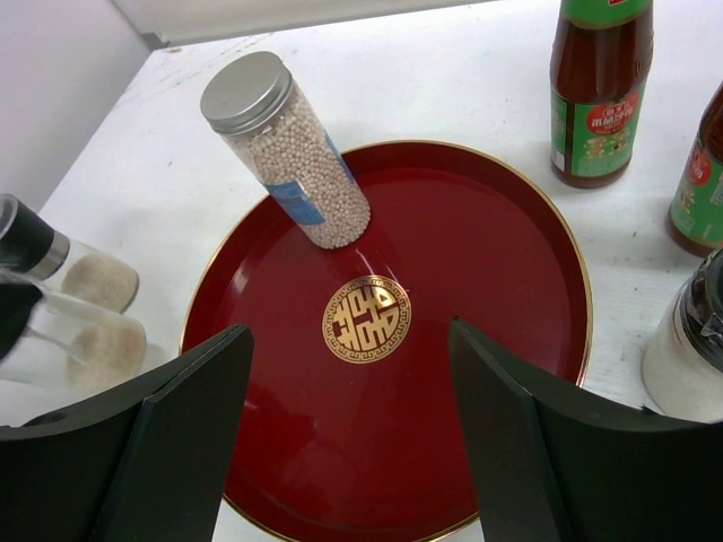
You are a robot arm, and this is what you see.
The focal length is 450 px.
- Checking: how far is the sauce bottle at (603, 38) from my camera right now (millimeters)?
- 223 millimeters.
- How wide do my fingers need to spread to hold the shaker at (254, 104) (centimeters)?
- 5 centimeters.
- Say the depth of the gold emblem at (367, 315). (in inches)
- 13 inches.
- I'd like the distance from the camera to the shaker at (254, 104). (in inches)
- 10 inches.
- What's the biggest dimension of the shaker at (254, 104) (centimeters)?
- 15 centimeters.
